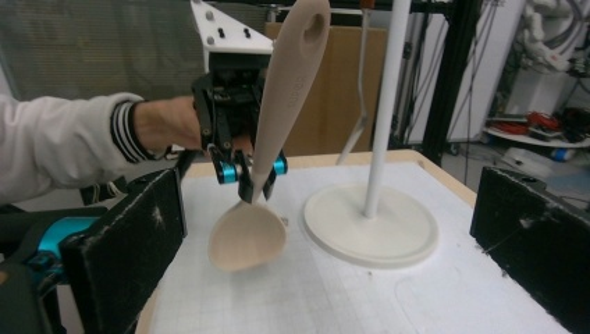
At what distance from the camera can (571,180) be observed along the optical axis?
6.700 ft

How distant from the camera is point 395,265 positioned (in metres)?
0.394

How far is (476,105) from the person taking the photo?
2188 millimetres

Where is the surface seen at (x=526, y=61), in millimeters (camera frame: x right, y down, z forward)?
(1788, -807, 2322)

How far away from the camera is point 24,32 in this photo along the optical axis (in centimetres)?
205.8

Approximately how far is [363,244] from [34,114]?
462 millimetres

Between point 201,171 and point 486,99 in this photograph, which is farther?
point 486,99

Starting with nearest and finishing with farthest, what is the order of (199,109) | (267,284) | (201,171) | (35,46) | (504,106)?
(199,109)
(267,284)
(201,171)
(35,46)
(504,106)

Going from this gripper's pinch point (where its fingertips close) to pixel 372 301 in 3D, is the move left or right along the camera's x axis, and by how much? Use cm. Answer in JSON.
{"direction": "right", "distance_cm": 8.0}

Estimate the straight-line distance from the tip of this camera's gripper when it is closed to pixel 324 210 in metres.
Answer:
0.385

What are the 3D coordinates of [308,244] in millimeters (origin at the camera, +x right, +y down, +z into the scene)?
(18, 112, 435)

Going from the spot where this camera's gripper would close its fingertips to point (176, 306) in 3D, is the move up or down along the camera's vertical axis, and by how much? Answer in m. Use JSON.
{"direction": "down", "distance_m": 0.151}

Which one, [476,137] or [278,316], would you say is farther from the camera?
[476,137]

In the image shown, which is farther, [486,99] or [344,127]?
[486,99]

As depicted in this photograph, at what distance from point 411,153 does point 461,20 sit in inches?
31.09

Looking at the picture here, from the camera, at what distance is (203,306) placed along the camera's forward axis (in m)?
0.336

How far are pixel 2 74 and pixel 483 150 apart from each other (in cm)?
363.3

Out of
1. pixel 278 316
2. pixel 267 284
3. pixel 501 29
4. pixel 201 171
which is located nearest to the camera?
pixel 278 316

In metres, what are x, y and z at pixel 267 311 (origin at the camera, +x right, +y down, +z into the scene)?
(-0.031, 0.160, 0.334)

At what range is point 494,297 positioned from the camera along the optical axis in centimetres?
36.0

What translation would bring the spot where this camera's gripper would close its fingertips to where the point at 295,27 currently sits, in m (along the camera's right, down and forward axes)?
(-0.009, -0.060, 0.003)

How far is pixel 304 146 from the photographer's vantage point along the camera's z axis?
204.1 centimetres

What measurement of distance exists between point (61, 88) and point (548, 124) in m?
3.730

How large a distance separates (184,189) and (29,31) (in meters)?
2.407

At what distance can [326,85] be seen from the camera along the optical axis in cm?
188.4

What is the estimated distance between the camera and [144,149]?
0.354 meters

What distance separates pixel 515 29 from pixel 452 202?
2.140 m
